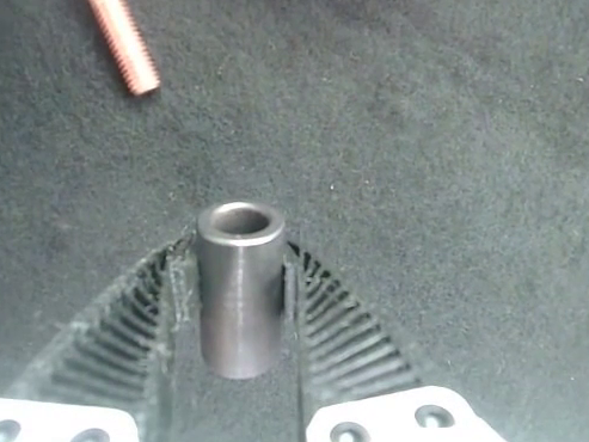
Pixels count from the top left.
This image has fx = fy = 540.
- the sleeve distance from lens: 0.113 m
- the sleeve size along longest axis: 0.039 m
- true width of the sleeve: 0.018 m
